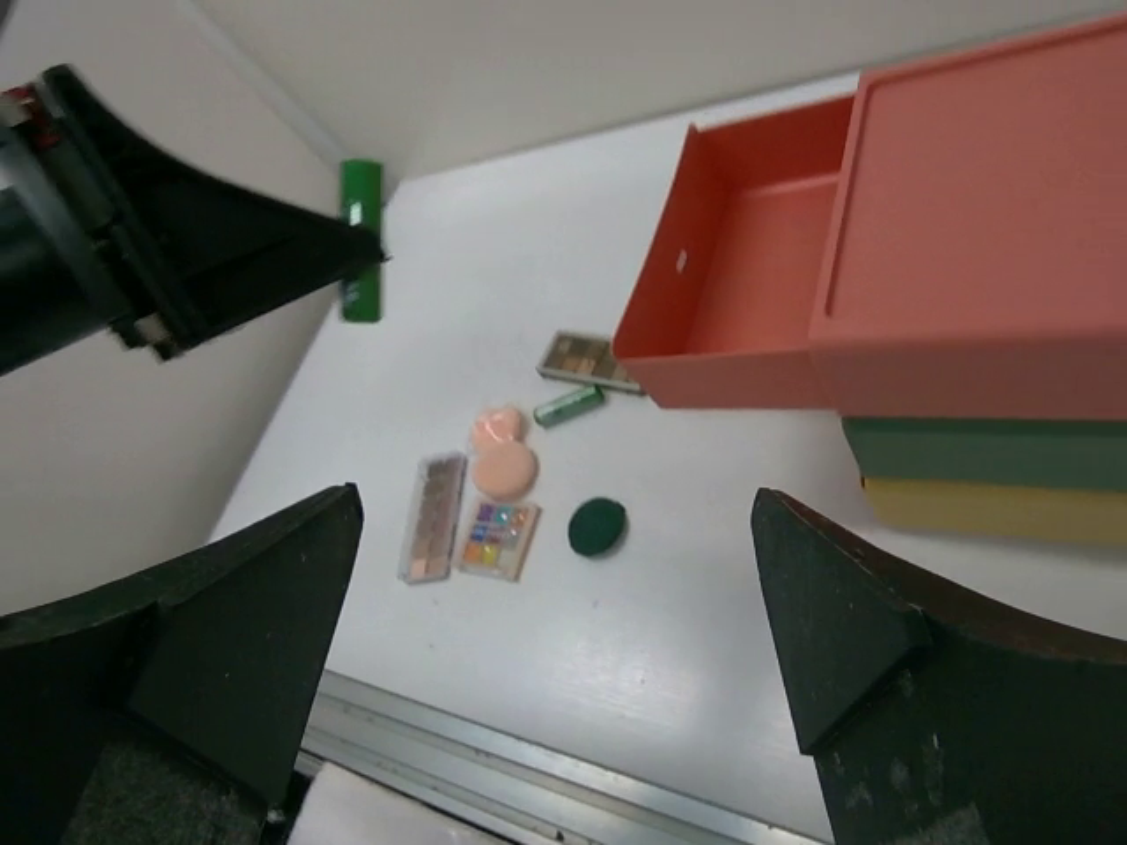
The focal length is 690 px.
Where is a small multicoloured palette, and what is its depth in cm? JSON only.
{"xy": [499, 536], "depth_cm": 62.2}
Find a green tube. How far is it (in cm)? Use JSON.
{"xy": [361, 176], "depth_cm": 29.2}
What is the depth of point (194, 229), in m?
0.253
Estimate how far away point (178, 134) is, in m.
0.877
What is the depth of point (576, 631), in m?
0.542
